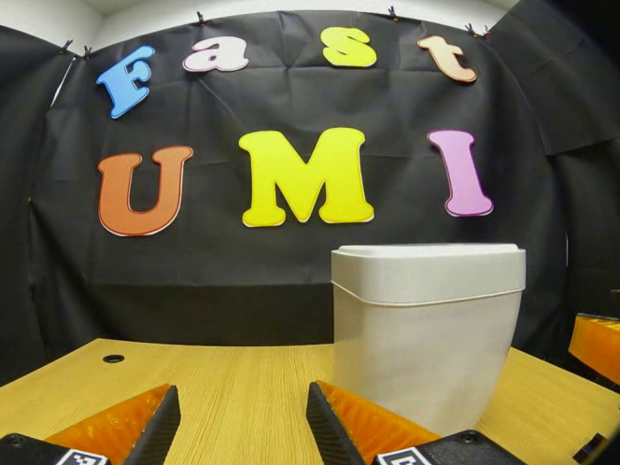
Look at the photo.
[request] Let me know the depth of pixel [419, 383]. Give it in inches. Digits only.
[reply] 9.1
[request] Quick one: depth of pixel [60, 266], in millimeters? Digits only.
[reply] 614
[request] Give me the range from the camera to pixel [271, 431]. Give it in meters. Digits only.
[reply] 0.292
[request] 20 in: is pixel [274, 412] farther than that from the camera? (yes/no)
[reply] no
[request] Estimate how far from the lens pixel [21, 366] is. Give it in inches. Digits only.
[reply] 17.7
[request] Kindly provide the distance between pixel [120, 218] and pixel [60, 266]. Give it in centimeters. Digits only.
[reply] 24.9
